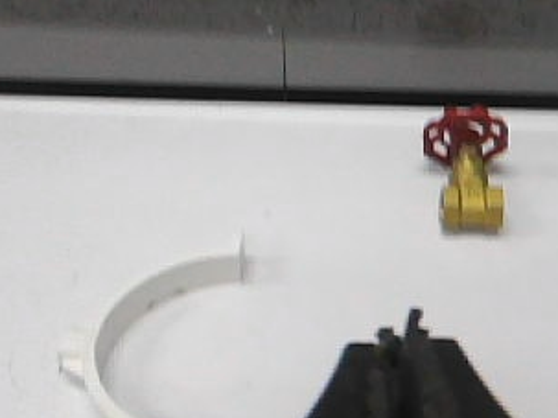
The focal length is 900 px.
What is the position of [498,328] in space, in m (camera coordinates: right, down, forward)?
(0.109, 0.060, 0.443)

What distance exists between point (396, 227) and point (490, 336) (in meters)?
0.094

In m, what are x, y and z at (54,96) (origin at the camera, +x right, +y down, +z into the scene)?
(-0.148, -0.075, 0.628)

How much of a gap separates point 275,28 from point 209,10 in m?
0.042

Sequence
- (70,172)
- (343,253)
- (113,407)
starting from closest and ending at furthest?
(113,407), (343,253), (70,172)

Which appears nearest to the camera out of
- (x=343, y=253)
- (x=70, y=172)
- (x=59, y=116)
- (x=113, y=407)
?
(x=113, y=407)

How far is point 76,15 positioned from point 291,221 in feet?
0.649

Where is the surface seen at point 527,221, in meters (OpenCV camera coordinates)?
(0.143, 0.008, 0.507)

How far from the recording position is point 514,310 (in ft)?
1.483

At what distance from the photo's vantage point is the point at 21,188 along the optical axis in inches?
21.56

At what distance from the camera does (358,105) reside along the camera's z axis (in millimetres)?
609

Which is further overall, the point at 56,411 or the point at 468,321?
the point at 468,321

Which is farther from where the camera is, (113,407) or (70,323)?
(70,323)

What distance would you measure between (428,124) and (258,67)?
0.427ft

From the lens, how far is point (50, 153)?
575 millimetres

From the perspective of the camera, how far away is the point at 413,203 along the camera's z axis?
1.716 feet

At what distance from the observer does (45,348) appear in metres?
0.450

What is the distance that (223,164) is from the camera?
1.839 feet

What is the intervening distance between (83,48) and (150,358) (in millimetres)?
247

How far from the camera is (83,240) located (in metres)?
0.511

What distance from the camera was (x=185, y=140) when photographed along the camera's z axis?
58.2 cm
